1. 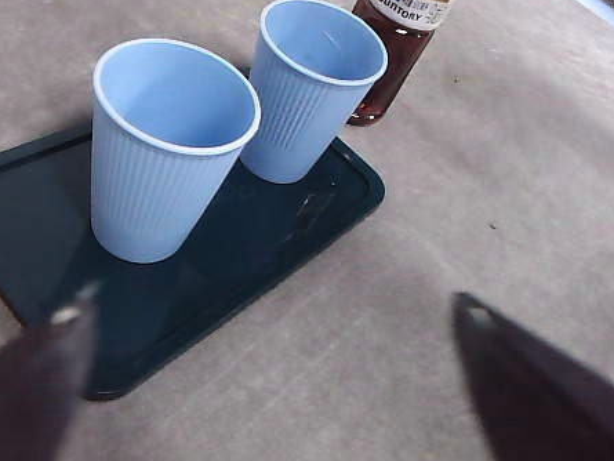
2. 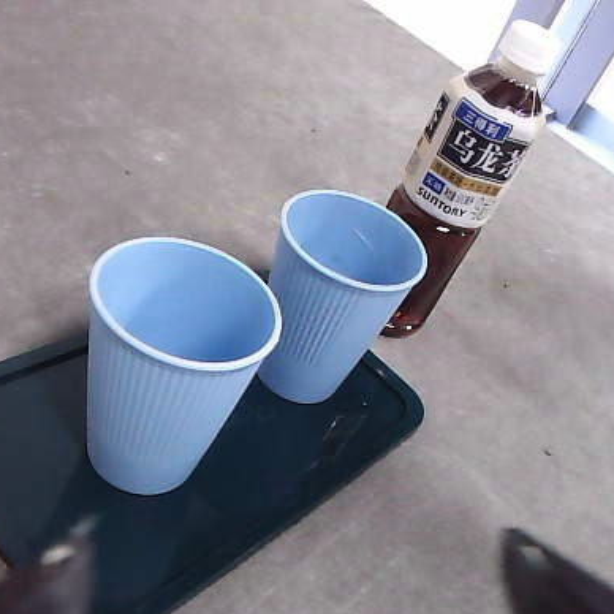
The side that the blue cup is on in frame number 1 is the left.
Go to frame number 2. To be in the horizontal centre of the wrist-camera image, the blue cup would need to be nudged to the right.
